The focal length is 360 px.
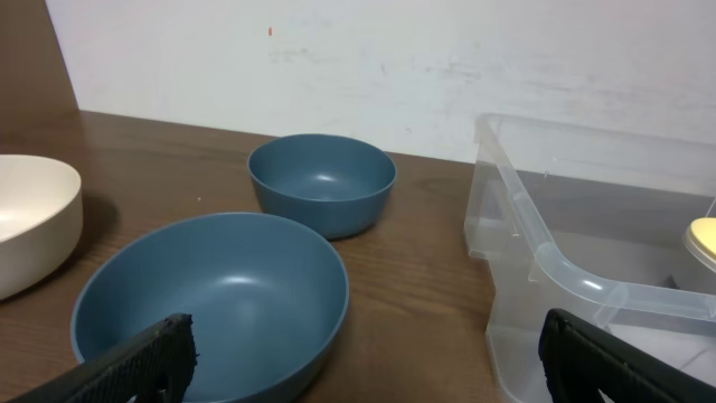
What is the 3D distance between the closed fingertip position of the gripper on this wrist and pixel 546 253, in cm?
13.8

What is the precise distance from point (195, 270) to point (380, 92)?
1.262 ft

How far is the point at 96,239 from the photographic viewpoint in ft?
1.167

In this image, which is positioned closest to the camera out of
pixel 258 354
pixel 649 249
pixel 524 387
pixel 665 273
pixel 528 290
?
pixel 528 290

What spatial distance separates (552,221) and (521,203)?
0.799 feet

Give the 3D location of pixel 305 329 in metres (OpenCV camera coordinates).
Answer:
(-0.042, 0.097, 0.278)

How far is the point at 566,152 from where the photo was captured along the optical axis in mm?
392

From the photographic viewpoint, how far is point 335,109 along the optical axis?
58.1 cm

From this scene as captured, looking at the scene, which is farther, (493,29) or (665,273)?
(493,29)

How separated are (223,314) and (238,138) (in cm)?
37.2

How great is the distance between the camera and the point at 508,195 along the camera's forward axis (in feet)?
0.810

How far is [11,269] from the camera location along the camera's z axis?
26.1 centimetres

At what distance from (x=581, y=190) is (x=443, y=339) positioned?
0.255m

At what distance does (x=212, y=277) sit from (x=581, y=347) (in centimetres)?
28.7

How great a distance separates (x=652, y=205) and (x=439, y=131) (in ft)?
0.968

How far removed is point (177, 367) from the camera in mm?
93

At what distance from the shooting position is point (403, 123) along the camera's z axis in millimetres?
583

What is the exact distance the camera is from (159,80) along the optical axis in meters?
0.582

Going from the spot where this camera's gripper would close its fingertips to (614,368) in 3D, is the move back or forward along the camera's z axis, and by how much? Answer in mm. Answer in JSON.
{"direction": "back", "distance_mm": 30}

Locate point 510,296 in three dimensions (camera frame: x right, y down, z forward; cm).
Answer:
(10.3, 6.5, 24.9)

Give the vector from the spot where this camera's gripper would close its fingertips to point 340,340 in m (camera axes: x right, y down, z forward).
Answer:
(-0.015, 0.076, 0.192)

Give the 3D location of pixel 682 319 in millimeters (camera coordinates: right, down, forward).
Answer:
(155, 56, 173)

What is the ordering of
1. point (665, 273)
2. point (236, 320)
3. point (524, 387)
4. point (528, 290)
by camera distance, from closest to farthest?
point (528, 290) < point (524, 387) < point (236, 320) < point (665, 273)

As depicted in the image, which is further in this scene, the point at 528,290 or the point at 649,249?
the point at 649,249

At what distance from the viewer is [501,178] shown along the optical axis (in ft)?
0.892

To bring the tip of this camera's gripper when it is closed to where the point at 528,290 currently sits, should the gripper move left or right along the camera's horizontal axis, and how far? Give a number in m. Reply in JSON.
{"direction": "right", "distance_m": 0.101}

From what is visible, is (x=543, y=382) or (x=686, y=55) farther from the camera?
(x=686, y=55)
